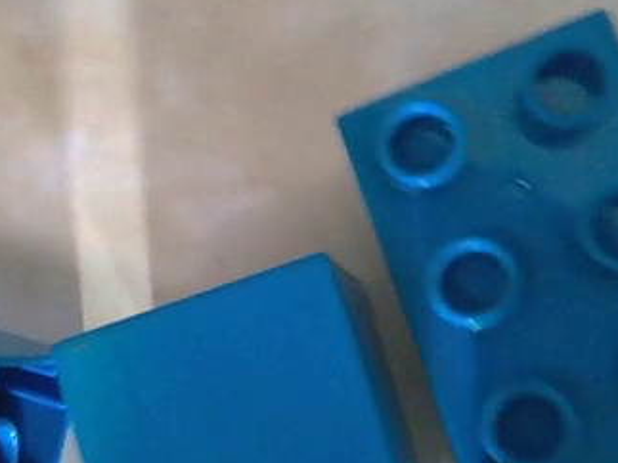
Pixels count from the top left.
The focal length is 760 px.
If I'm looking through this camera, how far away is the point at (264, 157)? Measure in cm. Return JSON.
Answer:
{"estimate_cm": 11.1}
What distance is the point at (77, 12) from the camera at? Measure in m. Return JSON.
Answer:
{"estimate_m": 0.120}
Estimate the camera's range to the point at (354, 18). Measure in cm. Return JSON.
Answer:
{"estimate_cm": 11.2}
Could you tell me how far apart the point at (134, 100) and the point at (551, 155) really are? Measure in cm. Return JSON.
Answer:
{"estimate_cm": 6.3}
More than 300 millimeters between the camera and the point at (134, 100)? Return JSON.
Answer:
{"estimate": false}
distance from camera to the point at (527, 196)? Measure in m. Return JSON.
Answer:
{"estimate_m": 0.084}
